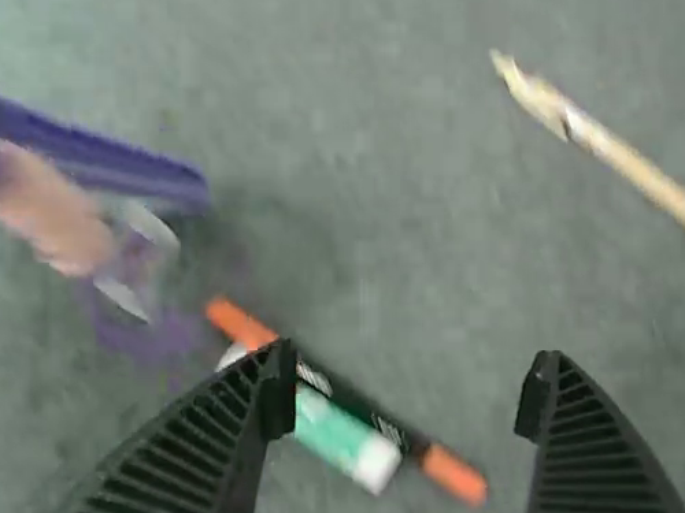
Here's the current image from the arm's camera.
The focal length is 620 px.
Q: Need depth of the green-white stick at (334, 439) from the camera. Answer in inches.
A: 10.2 inches
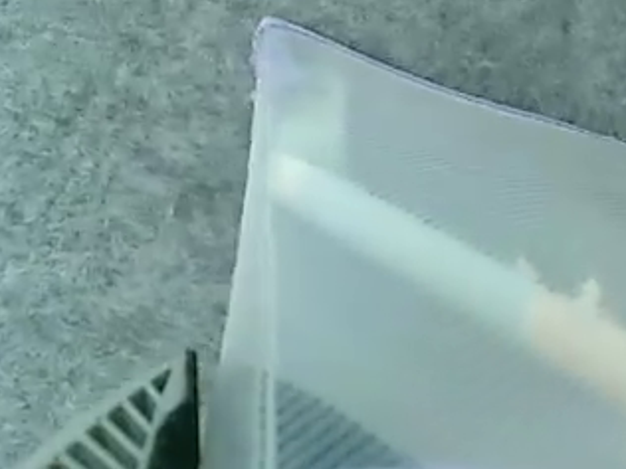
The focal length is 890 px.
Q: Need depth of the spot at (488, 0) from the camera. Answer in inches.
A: 10.8 inches
